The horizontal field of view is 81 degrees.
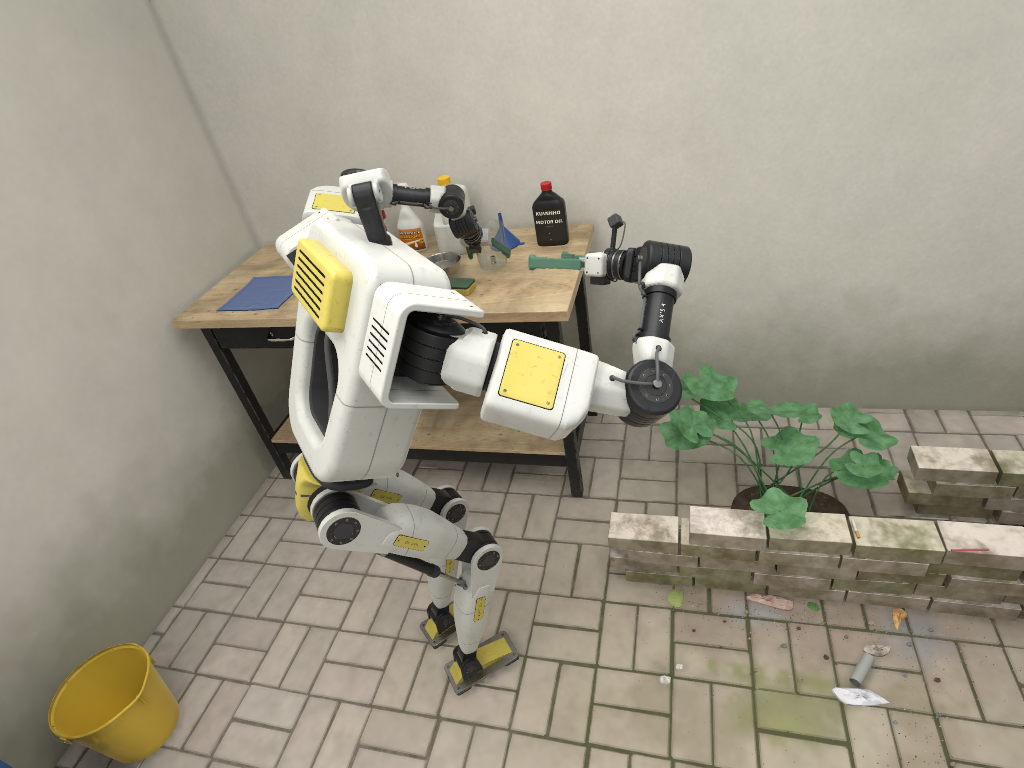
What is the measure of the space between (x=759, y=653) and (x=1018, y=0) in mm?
1970

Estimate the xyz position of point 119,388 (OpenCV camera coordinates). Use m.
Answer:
(-1.361, 0.016, 2.071)

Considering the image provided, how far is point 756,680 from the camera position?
1731 millimetres

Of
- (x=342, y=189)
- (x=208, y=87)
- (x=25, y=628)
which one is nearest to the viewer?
(x=342, y=189)

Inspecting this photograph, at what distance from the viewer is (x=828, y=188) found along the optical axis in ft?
6.666

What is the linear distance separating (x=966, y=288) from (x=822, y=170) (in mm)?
703

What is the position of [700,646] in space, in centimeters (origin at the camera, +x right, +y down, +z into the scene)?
(58.0, 80.8, 183.8)

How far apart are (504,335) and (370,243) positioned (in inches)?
14.28

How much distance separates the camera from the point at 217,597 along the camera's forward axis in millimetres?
2296

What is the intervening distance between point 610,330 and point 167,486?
1.867m

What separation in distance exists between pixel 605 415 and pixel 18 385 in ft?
7.030

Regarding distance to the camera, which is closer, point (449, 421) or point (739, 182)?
point (739, 182)

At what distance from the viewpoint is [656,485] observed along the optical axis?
2380mm

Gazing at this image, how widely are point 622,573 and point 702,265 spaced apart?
119.2 cm

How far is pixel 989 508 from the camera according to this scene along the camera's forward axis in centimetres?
197.5

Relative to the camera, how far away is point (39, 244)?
1.811m

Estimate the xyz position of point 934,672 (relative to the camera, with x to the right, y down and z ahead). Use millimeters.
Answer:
(1181, 807, 1670)

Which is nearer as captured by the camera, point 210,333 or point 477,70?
point 477,70

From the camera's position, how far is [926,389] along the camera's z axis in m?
2.408

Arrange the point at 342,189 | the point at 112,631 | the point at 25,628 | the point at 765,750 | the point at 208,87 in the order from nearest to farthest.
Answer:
the point at 342,189
the point at 765,750
the point at 25,628
the point at 112,631
the point at 208,87

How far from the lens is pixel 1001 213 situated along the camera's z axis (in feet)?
6.426

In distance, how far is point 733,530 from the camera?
179.6 centimetres

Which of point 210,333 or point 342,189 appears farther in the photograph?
point 210,333
